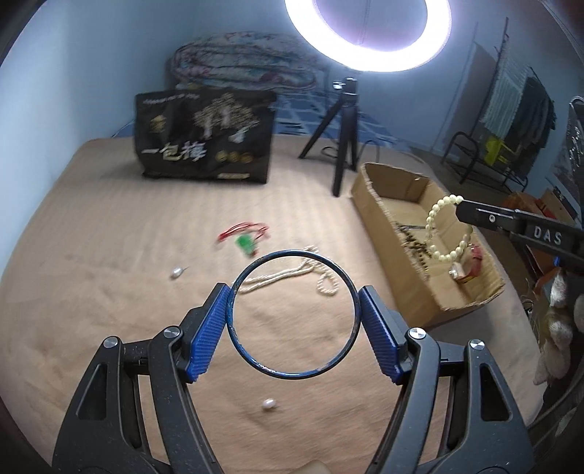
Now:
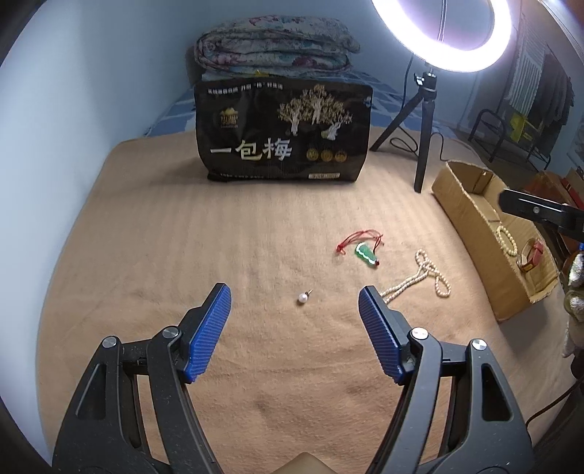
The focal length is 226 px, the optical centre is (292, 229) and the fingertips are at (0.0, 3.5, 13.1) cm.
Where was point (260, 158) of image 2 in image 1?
[179, 158]
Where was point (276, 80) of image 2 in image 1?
[198, 91]
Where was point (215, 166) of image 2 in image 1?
[148, 165]
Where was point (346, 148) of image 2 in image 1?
[252, 151]
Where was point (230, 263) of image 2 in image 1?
[135, 240]
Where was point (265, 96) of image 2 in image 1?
[185, 105]
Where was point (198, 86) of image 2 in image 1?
[138, 97]
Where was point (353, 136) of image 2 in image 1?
[258, 139]
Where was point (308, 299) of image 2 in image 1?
[182, 274]
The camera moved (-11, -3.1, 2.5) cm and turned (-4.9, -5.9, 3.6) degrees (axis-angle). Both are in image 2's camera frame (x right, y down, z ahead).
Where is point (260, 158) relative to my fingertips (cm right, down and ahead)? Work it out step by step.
Same point in image 1: (179, 158)
Lens distortion: too large to triangulate
Depth by eye: about 29.3 cm
Right of the camera: about -4.4 cm
Down from the camera: about -9.7 cm
Offset = (right, down, depth) - fingertips = (-4.4, -9.7, 29.3) - (0.0, 3.5, 13.1) = (-4.4, -13.2, 16.2) cm
Between the fingers? no
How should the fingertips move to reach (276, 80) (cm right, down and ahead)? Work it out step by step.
Same point in image 1: (198, 91)
Lens distortion: too large to triangulate
Depth by eye: about 23.0 cm
Right of the camera: about -2.0 cm
Down from the camera: about -18.2 cm
Offset = (right, down, depth) - fingertips = (-2.0, -18.2, 23.0) - (0.0, 3.5, 13.1) = (-2.0, -21.7, 9.9) cm
Between the fingers? no
